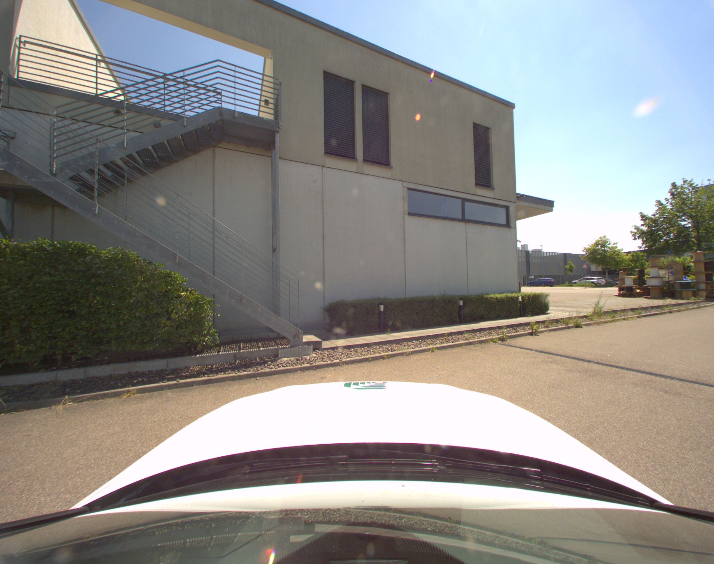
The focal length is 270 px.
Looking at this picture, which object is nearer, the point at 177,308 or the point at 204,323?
the point at 177,308

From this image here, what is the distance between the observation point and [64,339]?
398 centimetres

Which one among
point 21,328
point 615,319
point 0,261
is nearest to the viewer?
point 0,261

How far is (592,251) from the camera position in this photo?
3616cm

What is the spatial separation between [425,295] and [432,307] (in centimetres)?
46

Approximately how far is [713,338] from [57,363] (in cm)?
1339

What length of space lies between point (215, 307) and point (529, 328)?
8.24 meters

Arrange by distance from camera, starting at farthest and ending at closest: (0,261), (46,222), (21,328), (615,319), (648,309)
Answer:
(648,309) → (615,319) → (46,222) → (21,328) → (0,261)

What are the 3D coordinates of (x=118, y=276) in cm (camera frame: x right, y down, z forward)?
(-377, -5, 413)

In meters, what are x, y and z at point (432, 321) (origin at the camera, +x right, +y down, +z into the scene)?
(2.14, 1.23, 8.13)

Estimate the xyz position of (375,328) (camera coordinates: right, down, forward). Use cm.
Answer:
(39, 132, 747)

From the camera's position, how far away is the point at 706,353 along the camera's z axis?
5164mm

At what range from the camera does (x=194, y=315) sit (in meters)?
4.67

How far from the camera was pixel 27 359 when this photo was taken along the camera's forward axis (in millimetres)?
3756

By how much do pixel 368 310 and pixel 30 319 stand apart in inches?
238

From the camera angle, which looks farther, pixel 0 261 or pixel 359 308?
pixel 359 308

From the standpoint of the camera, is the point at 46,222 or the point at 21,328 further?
the point at 46,222

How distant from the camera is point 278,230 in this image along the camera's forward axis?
645 cm

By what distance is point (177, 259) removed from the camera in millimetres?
4494

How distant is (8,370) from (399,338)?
22.1ft

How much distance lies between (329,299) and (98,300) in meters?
4.96

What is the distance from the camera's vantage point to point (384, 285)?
29.0 feet

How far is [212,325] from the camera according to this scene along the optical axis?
16.0ft
